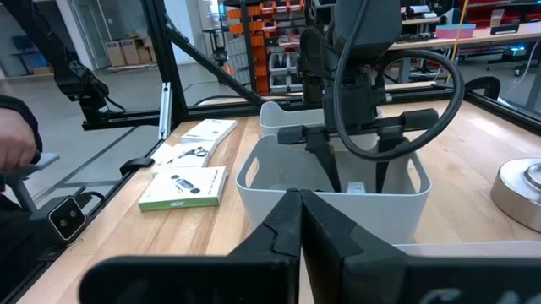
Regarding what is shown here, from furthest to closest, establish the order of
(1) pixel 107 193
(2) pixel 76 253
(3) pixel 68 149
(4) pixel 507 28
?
(3) pixel 68 149 → (4) pixel 507 28 → (1) pixel 107 193 → (2) pixel 76 253

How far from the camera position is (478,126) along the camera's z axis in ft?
1.744

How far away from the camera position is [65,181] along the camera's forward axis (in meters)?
2.262

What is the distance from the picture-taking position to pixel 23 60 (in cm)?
461.8

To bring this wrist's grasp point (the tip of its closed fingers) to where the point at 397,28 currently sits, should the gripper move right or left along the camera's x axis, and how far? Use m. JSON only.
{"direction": "right", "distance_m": 0.093}

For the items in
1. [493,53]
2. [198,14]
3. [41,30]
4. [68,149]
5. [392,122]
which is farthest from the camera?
[198,14]

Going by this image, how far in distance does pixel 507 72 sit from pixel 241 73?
3.166m

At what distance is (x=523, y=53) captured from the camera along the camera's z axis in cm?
314.4

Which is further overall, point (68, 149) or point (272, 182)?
point (68, 149)

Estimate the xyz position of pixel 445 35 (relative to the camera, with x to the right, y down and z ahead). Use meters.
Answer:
(1.333, -0.919, 2.095)

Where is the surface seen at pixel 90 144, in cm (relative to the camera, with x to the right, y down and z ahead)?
(-193.9, -9.8, 290.8)

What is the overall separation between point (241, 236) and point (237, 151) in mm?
233

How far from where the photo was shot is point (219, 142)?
0.577 metres

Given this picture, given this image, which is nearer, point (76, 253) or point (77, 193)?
point (76, 253)

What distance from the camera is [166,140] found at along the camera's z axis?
2.043 feet

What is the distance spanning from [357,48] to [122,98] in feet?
12.857

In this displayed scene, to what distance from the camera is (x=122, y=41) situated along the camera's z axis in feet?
15.834

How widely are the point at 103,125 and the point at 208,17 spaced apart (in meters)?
4.466

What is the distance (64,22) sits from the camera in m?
4.536

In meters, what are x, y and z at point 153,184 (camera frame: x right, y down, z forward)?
(-0.187, 0.048, 0.429)

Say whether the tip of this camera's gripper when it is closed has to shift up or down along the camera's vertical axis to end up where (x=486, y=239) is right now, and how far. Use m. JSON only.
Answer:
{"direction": "down", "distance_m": 0.074}

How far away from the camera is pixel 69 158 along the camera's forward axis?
2.654m

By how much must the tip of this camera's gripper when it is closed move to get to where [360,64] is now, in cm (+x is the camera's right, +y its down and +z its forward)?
(7.7, -10.7, 16.0)

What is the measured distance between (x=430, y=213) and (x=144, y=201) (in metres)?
0.384

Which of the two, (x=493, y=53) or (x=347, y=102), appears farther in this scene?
(x=493, y=53)

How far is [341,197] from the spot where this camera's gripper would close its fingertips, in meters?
0.159

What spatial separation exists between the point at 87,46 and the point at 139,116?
5.218 m
